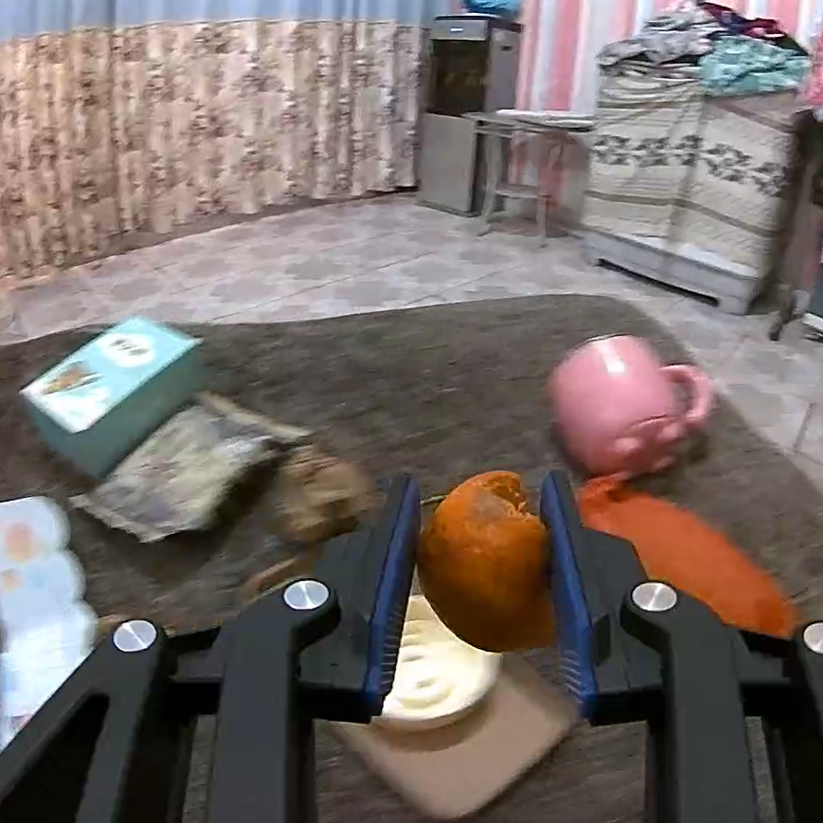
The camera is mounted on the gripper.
Tell me the width of the pink mug in the real world. [millimeters] Reply in plain English.
About 87 mm, judging by the image.
depth from camera for the pink mug
[millimeters] Reply in plain English.
316 mm or so.
What's the depth to the small teal box in millimeters? Reply in plain English.
Roughly 290 mm from the viewpoint.
